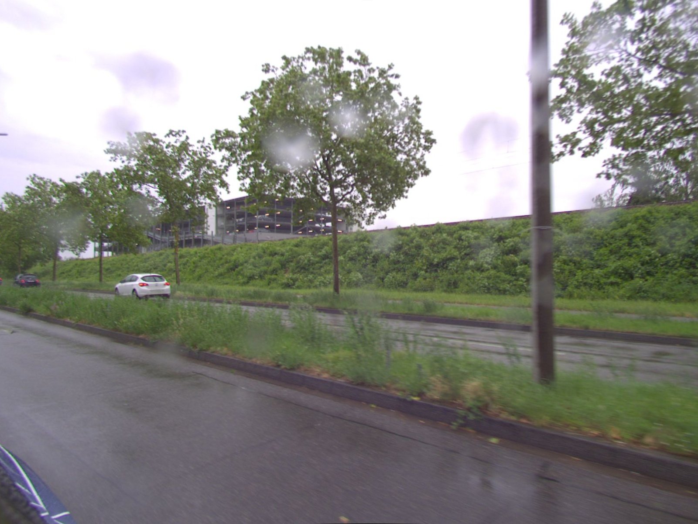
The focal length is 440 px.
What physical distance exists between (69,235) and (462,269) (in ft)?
138

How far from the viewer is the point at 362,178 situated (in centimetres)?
1836

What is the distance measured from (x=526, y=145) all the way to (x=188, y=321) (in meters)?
6.40

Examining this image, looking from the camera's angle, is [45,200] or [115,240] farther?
[45,200]

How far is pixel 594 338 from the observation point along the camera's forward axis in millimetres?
10100

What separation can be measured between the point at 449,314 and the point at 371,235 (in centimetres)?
2912

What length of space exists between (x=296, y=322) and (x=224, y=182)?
85.4 ft

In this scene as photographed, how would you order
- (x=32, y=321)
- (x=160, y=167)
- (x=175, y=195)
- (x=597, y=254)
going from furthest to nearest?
(x=175, y=195) → (x=160, y=167) → (x=597, y=254) → (x=32, y=321)

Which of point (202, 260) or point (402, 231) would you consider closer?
point (402, 231)

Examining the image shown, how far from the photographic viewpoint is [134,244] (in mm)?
43973

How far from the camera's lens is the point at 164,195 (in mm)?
29433

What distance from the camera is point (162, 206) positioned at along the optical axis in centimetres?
3299

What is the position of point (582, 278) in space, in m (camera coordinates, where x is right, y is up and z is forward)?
(12.70, -0.86, 23.08)

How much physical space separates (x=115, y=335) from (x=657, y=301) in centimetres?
2177

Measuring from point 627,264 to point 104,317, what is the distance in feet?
76.6

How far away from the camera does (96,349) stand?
11.3 m

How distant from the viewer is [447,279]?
91.5 ft

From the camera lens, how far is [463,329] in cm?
1264

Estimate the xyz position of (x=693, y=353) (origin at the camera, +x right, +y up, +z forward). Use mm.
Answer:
(7473, -1931, 9074)

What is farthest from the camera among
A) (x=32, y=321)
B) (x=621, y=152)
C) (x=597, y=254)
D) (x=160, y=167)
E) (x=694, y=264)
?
(x=160, y=167)

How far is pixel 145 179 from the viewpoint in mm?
29106

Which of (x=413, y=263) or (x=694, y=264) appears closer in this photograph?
(x=694, y=264)

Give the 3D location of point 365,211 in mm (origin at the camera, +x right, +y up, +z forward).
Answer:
(815, 2286, 20371)
